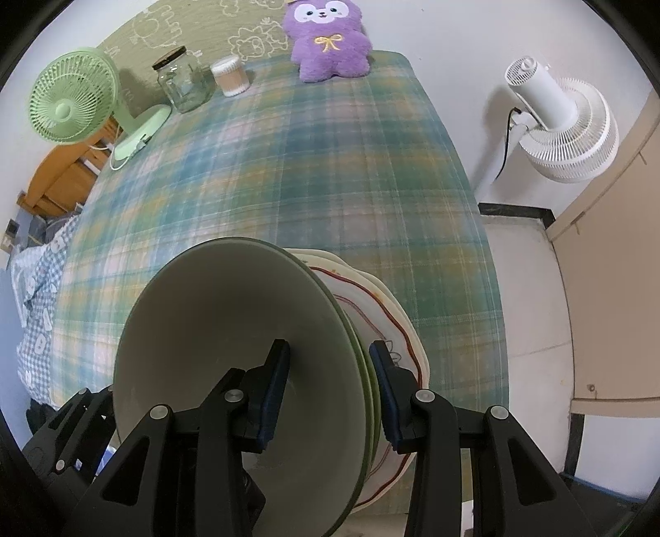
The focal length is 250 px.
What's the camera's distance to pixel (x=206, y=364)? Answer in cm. 12.3 cm.
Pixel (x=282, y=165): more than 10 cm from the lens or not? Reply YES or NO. YES.
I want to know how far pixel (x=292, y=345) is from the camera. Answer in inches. 4.4 in.
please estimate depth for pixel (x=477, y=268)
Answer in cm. 20.1 cm.
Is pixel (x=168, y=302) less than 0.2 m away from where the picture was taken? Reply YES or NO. YES.
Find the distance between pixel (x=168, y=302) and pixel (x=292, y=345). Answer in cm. 6.5 cm.
